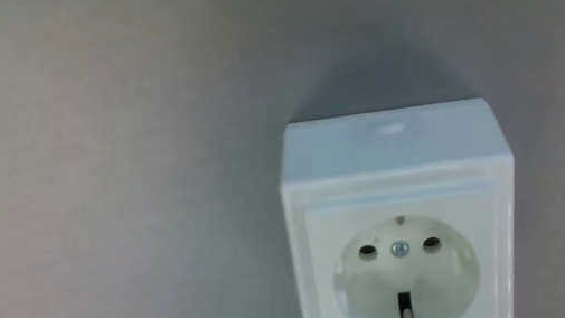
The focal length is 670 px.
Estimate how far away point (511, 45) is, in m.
0.205
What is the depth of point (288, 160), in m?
0.189
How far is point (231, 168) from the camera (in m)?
0.224
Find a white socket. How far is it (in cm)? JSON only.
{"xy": [398, 196], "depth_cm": 17.6}
